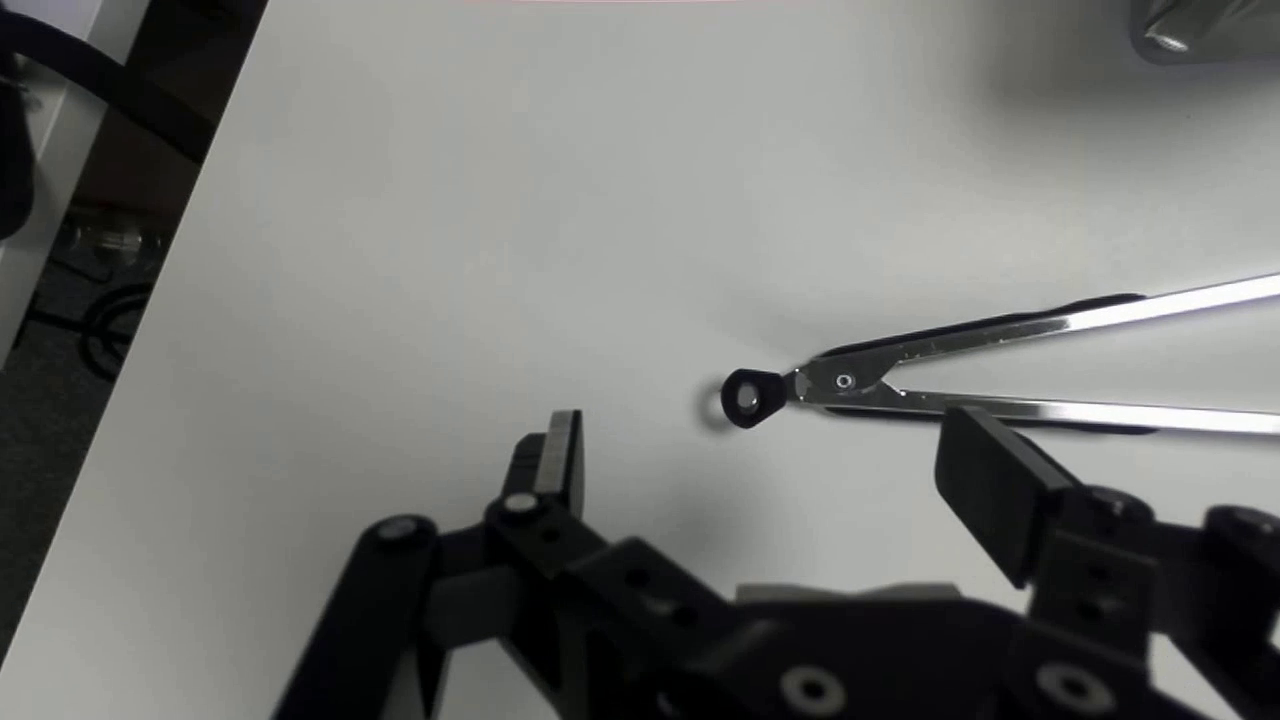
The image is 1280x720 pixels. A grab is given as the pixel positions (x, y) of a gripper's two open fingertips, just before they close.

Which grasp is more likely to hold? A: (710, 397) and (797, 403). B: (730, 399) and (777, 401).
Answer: A

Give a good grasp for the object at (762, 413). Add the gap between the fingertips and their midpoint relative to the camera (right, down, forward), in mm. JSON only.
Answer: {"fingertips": [[748, 324], [755, 465]], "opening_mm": 61, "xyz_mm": [53, 16, 297]}

